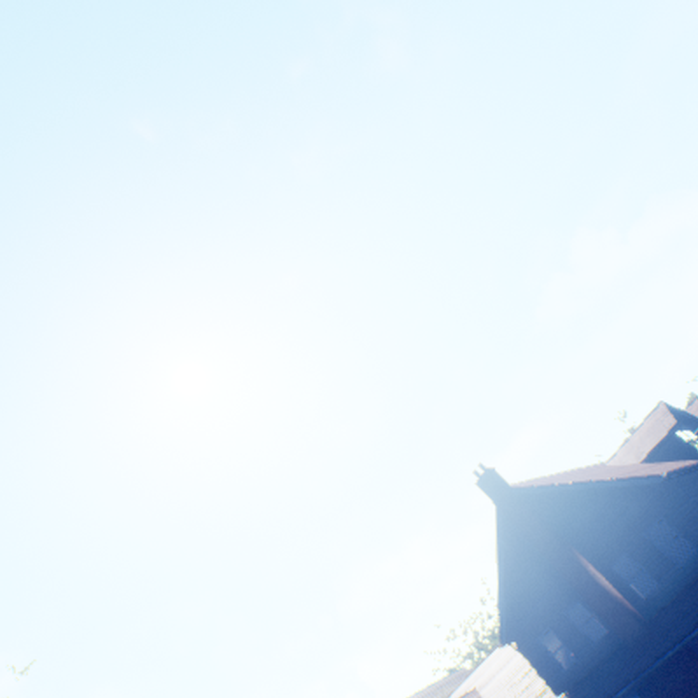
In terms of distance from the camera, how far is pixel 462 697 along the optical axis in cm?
3001

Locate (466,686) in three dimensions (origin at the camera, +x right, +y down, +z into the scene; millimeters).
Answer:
(6756, 19930, 32148)

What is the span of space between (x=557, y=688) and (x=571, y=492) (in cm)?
847

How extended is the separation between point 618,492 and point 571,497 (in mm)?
1913

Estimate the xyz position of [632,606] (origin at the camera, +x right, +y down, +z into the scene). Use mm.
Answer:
(10767, 9980, 21686)

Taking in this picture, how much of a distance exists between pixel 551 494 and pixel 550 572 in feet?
11.1

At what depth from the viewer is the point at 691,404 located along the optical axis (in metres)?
31.8

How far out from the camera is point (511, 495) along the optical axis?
81.5ft

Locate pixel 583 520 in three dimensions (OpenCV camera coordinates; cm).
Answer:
(946, 713, 2315)

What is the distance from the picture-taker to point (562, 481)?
23653mm

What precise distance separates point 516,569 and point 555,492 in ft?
13.6

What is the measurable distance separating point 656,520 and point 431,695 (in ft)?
112

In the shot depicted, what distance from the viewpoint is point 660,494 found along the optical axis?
21214 millimetres

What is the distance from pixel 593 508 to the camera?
22883mm

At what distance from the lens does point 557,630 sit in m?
23.7

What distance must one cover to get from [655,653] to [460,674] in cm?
3510

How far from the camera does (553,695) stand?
24321mm

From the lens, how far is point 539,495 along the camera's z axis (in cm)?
2454
